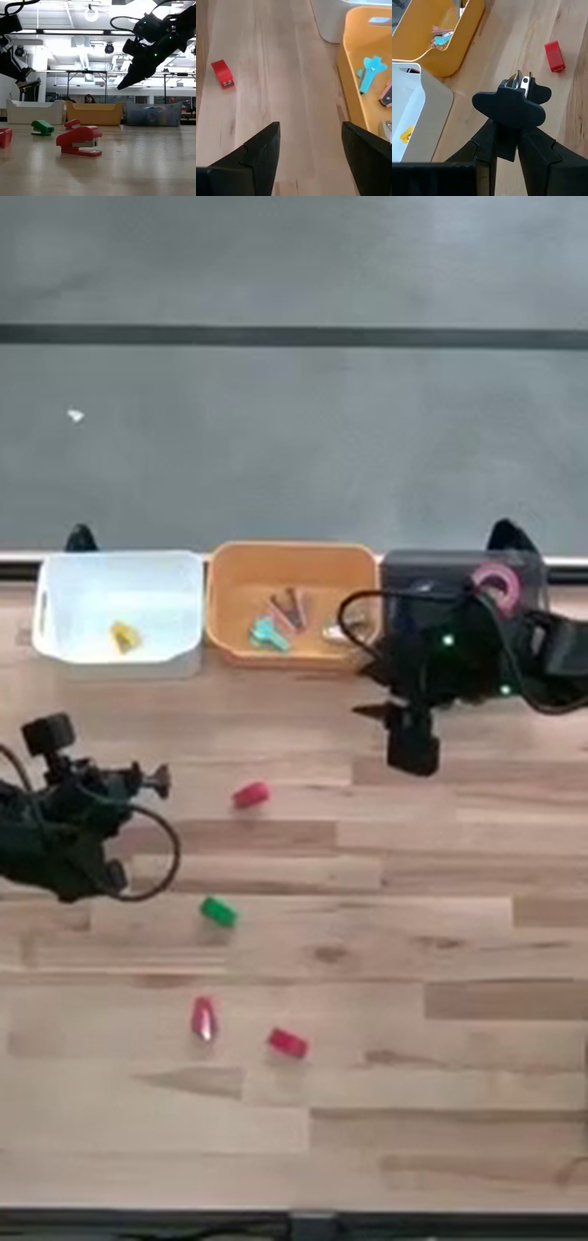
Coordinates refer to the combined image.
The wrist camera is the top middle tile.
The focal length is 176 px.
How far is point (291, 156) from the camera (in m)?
0.206
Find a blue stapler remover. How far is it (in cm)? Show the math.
Location: (371, 71)
Edge pixels: (360, 82), (380, 57)
Apparent span = √((380 − 360)² + (82 − 57)²) = 32 px
Physical span ≈ 4.2 cm
Distance from the camera = focal length × physical span / apparent span = 176 × 4.2 / 32 = 23.1 cm
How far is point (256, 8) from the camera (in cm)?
31.8
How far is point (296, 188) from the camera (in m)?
0.190
